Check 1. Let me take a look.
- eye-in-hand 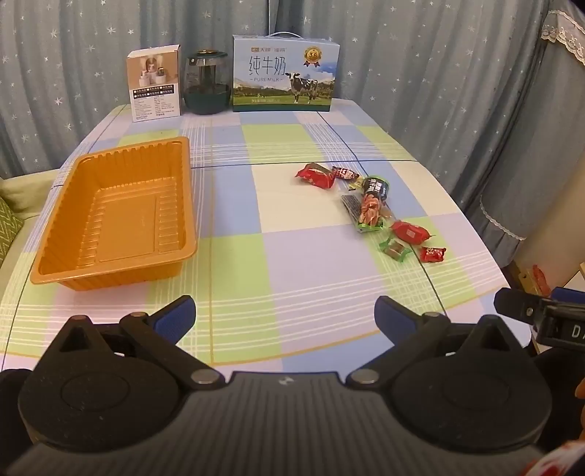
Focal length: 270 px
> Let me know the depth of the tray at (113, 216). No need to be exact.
37 cm
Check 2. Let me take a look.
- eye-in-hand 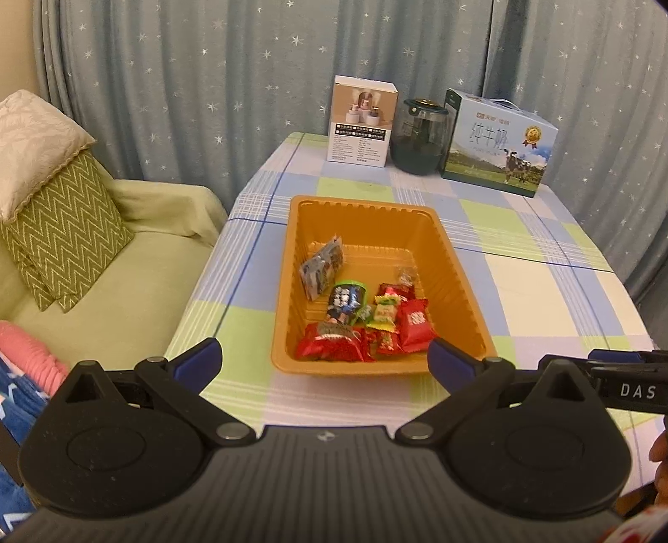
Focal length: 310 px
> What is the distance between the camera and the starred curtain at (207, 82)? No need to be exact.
75 cm
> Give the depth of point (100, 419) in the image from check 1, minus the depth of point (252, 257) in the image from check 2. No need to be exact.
-40 cm
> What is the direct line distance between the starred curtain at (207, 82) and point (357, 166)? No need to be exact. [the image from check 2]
53 cm
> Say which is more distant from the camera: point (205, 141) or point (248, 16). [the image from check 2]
point (205, 141)
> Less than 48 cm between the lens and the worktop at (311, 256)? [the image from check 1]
yep
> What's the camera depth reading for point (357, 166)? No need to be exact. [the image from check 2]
68 cm
